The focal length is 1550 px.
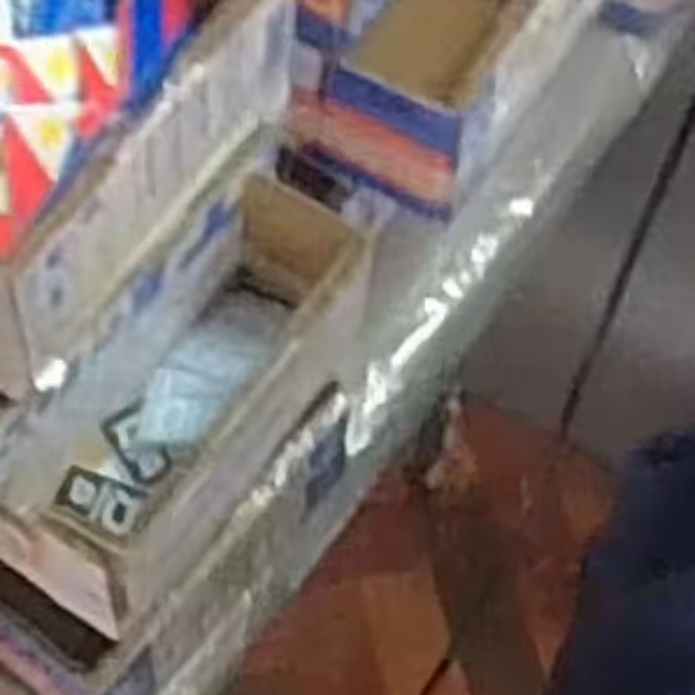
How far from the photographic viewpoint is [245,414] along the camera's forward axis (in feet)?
1.731

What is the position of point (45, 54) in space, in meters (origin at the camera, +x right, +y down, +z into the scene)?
(-0.098, -0.095, 0.493)

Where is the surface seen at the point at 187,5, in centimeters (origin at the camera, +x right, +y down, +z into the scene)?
(-5.5, -11.7, 52.4)

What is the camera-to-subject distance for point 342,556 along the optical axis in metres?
1.438

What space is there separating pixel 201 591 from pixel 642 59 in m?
0.378

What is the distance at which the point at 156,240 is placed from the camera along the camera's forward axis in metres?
0.525

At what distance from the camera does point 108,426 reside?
1.919 ft

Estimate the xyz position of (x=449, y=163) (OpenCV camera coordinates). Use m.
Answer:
(0.040, -0.073, 0.621)

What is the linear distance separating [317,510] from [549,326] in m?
0.763

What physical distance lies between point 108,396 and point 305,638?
86.9 cm

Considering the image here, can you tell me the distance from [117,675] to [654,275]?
2.644 ft

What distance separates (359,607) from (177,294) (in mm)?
909

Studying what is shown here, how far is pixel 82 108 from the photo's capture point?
503 mm

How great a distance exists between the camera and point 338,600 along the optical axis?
1.433 m

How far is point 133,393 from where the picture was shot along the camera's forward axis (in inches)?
23.22

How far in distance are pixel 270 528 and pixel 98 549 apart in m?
0.137

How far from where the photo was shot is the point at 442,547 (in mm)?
1485

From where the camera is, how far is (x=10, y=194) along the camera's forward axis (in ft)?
1.613
